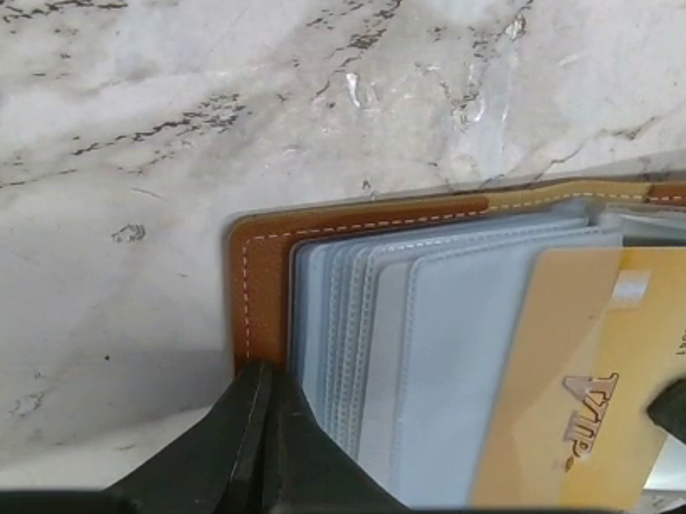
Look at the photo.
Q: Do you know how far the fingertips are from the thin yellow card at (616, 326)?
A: 0.085 m
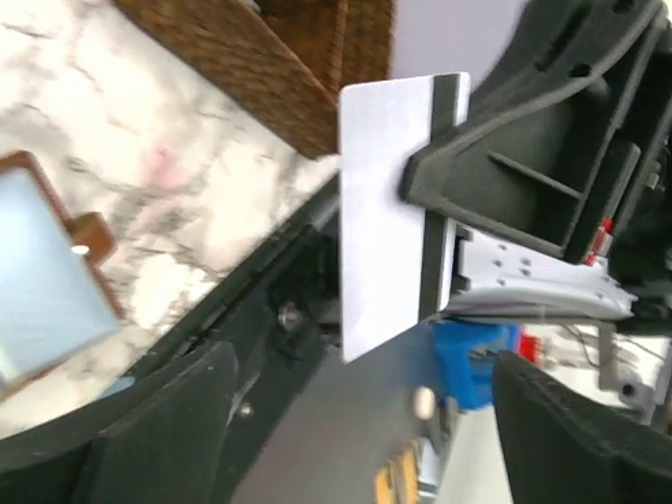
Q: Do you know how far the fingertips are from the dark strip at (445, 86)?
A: 0.086 m
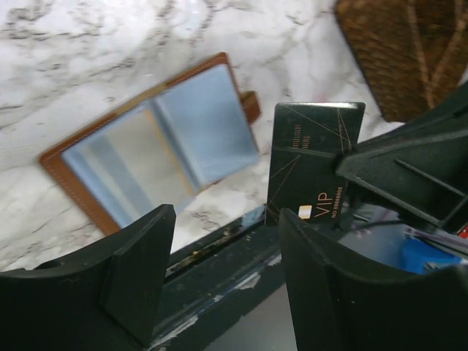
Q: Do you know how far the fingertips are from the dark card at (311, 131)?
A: 0.072 m
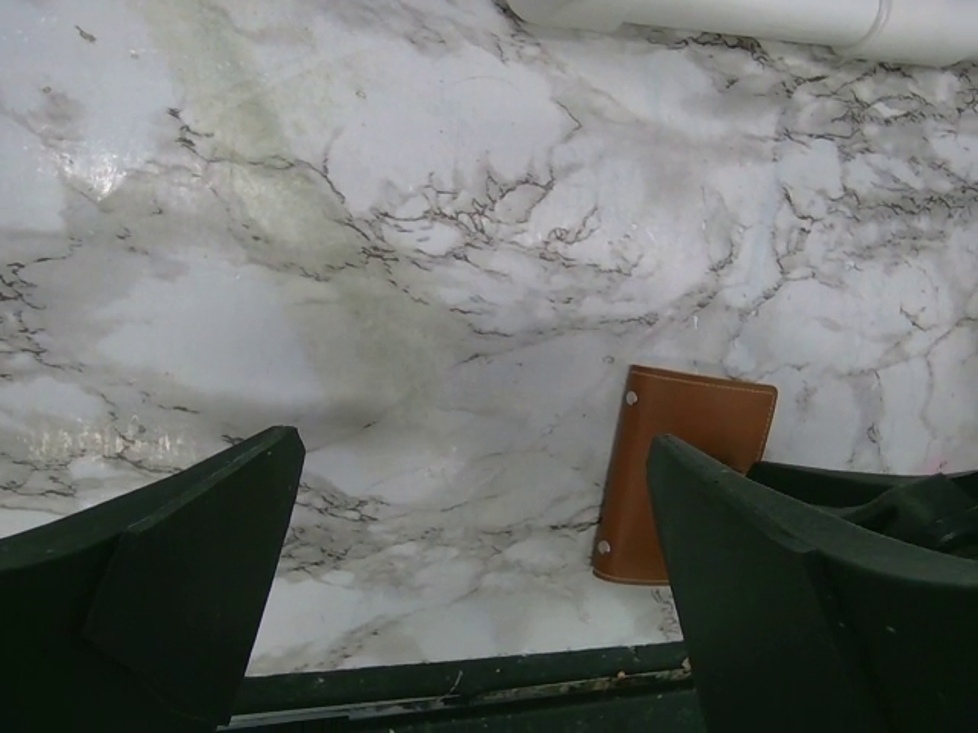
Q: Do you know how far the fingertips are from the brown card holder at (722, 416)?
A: 0.179 m
